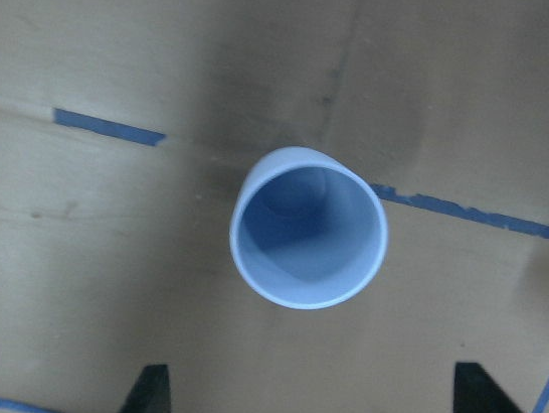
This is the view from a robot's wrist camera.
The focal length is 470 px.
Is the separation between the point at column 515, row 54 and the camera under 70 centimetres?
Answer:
Yes.
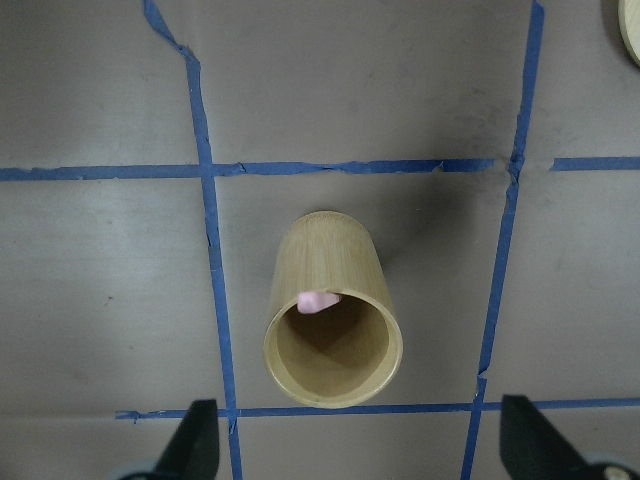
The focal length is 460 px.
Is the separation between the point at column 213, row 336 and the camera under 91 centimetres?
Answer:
Yes.
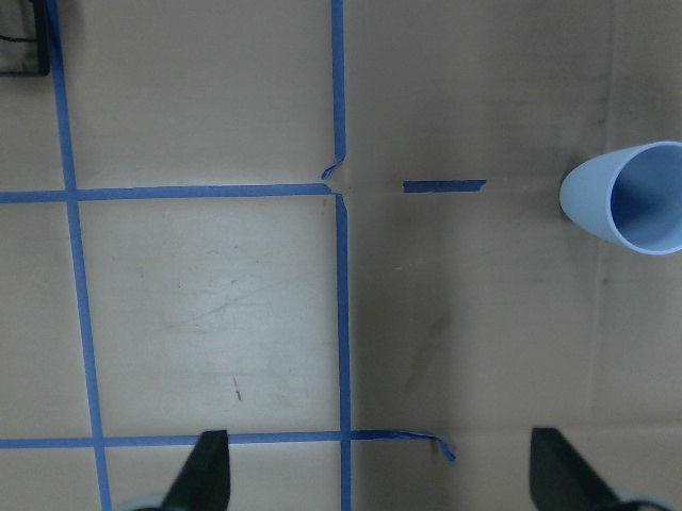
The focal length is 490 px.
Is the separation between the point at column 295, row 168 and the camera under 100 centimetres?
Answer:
Yes.
